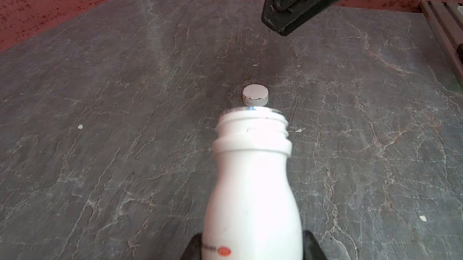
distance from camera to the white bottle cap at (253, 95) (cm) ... 30.5
